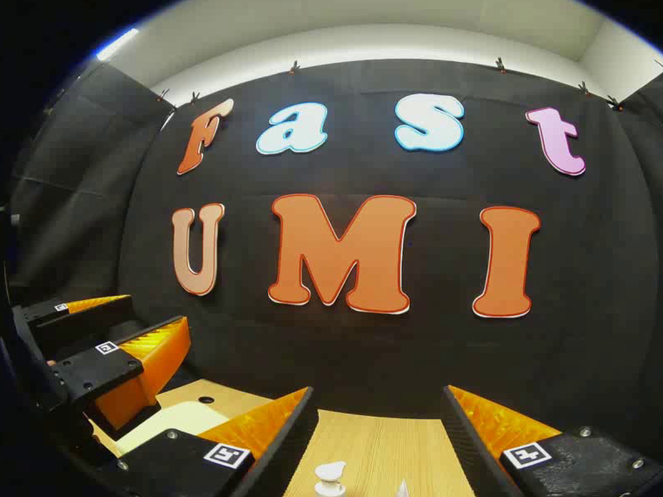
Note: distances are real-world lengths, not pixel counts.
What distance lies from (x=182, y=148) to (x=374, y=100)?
0.677 metres

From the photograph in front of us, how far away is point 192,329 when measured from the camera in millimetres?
710

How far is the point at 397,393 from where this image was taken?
539 mm

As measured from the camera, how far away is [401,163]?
0.577 m

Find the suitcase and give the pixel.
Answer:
(171, 422)

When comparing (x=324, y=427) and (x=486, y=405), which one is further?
(x=324, y=427)

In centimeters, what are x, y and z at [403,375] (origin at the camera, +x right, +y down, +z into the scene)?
(16.1, 33.8, 53.7)

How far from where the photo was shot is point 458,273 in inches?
20.45

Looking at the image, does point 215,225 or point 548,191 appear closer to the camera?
point 548,191

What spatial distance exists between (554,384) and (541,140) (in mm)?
743

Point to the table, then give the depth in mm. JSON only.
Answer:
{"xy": [374, 441], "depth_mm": 449}

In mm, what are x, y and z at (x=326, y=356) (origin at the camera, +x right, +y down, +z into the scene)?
(-19, 294, 590)

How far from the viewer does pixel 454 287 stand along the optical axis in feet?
1.704

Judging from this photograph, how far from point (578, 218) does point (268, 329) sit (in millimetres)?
860

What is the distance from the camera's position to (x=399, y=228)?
1.837 ft

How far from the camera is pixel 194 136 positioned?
0.796 meters

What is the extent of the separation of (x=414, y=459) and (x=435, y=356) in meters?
0.283

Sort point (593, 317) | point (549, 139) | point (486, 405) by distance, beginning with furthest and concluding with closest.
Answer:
point (549, 139) → point (593, 317) → point (486, 405)

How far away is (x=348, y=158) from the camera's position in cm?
61.5

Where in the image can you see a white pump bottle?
(330, 489)
